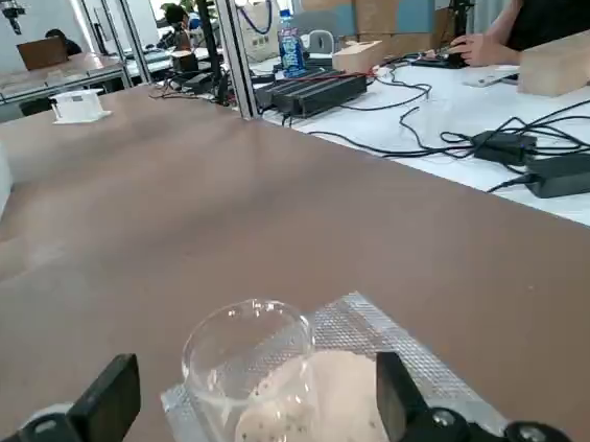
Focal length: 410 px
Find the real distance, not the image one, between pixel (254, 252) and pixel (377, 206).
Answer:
~190 mm
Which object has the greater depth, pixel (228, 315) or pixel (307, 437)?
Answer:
pixel (228, 315)
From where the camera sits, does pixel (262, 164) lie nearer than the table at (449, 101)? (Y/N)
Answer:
Y
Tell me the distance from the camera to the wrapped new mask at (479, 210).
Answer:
can't see any wrapped new mask
